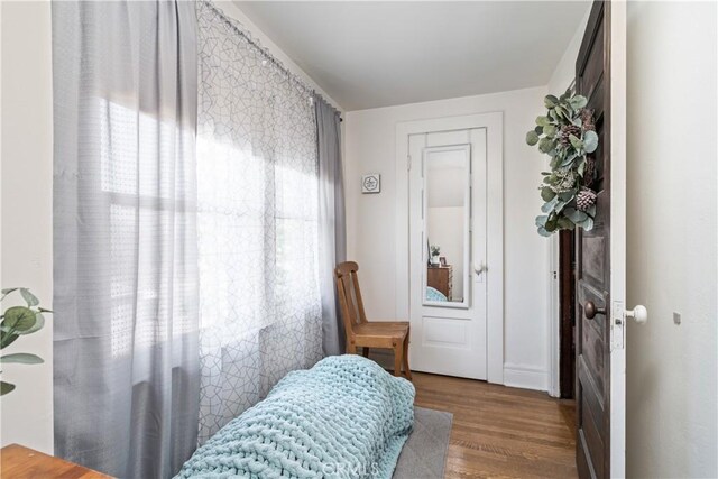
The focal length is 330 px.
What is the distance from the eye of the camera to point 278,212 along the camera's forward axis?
2059 millimetres

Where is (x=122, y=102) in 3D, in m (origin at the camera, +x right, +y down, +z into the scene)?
(-0.79, -0.46, 1.10)

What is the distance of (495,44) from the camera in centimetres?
207

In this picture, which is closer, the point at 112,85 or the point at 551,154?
the point at 112,85

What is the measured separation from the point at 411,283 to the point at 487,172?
1.17 meters

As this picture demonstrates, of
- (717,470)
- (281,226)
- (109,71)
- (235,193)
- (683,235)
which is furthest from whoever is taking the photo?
(281,226)

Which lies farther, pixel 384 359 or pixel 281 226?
pixel 384 359

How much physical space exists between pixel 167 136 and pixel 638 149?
173 centimetres

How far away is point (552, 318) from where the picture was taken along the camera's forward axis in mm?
2508

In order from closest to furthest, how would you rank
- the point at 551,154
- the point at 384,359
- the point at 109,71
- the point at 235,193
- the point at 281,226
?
the point at 109,71 → the point at 551,154 → the point at 235,193 → the point at 281,226 → the point at 384,359

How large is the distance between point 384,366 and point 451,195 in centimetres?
167

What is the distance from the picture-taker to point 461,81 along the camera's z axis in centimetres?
255

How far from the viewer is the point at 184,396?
133 centimetres

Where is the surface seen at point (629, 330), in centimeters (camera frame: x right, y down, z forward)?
(102, 34, 124)

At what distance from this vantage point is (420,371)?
2.97 meters

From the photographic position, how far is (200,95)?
148 centimetres

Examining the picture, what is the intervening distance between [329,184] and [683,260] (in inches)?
83.3

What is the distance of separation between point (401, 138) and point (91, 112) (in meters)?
2.40

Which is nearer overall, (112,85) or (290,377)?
(112,85)

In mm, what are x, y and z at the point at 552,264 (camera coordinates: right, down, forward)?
(1467, 187, 2494)

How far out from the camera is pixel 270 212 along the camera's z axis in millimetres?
1973

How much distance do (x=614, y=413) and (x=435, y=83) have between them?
2.38m

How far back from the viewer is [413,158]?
118 inches
